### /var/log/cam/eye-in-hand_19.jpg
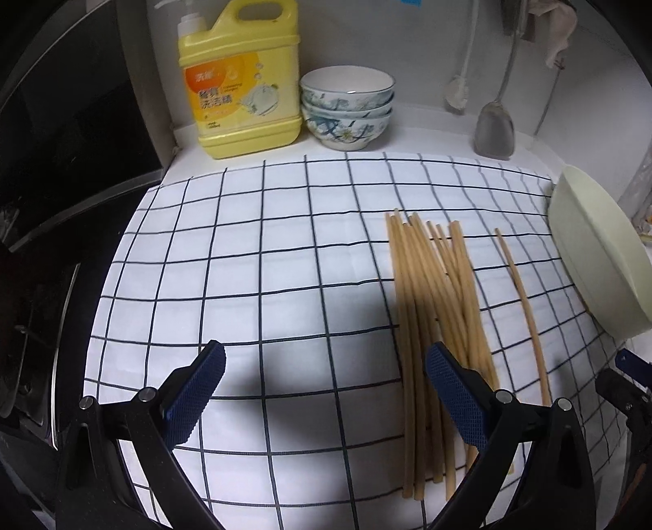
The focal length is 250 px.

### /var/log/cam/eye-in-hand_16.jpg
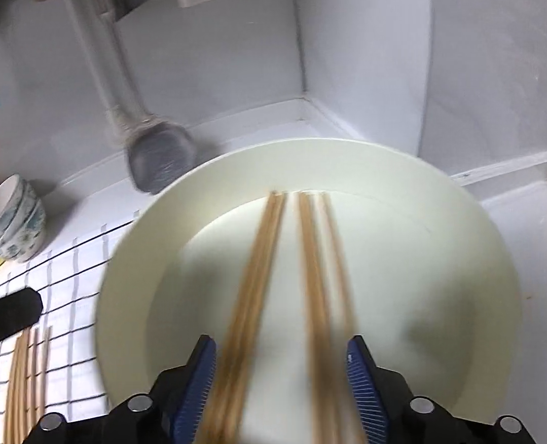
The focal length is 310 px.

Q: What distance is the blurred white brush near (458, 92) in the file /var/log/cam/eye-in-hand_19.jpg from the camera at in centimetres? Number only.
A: 29.5
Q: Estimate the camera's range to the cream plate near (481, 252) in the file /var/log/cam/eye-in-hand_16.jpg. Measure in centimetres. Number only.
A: 19.4
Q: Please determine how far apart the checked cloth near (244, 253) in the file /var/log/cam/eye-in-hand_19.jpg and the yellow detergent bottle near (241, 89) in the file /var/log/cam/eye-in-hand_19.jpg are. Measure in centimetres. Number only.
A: 19.2
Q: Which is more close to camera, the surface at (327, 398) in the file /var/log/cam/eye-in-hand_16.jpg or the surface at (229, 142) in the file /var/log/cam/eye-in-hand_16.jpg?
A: surface at (327, 398) in the file /var/log/cam/eye-in-hand_16.jpg
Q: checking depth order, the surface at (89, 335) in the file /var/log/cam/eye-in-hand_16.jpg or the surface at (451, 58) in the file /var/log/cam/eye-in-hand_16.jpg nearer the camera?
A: surface at (451, 58) in the file /var/log/cam/eye-in-hand_16.jpg
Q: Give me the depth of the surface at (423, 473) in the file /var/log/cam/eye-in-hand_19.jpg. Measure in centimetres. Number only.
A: 11.3
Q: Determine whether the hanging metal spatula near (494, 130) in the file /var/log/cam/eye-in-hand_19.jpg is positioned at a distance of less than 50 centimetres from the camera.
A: yes
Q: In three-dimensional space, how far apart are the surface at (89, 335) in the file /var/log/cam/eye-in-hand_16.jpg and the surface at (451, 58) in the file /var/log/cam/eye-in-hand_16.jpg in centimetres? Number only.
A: 41.0
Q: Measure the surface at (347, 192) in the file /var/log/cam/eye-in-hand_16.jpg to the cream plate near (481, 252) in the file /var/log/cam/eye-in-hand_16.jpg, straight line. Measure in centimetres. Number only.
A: 14.3
